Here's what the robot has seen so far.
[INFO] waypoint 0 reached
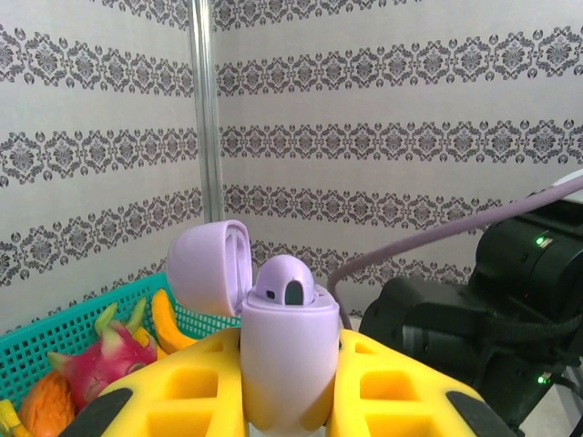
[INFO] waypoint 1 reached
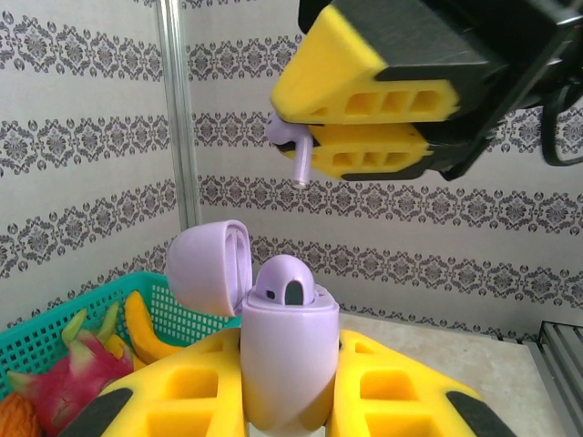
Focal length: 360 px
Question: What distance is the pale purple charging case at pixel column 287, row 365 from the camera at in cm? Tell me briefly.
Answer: 6.6 centimetres or so.

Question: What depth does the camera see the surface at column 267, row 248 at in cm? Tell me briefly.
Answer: Around 80.2 centimetres.

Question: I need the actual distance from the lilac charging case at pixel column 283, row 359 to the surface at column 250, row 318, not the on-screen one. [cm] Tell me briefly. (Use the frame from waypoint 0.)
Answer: ~1.0 centimetres

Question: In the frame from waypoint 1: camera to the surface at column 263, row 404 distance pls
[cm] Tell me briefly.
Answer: 7.0 centimetres from the camera.

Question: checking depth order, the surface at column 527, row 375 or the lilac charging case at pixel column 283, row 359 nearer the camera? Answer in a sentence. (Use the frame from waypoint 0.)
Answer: The lilac charging case at pixel column 283, row 359 is closer.

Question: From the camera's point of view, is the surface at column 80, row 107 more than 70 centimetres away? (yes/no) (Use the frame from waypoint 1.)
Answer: no

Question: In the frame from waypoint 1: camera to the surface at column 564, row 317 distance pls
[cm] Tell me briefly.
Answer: Roughly 62.5 centimetres.

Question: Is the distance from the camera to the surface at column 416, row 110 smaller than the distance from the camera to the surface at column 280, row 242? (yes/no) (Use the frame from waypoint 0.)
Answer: yes

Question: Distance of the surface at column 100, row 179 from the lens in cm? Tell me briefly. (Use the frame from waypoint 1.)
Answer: 61.3 centimetres from the camera.

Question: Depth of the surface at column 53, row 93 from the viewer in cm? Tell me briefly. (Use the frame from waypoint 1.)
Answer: About 52.2 centimetres.

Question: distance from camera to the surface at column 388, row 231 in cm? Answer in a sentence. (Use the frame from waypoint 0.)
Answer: That's 71.9 centimetres.

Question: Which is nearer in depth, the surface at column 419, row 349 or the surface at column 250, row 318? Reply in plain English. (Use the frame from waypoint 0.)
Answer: The surface at column 250, row 318, by the look of it.

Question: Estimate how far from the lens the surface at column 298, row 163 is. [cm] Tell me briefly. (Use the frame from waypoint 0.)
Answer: Estimated at 76.6 centimetres.

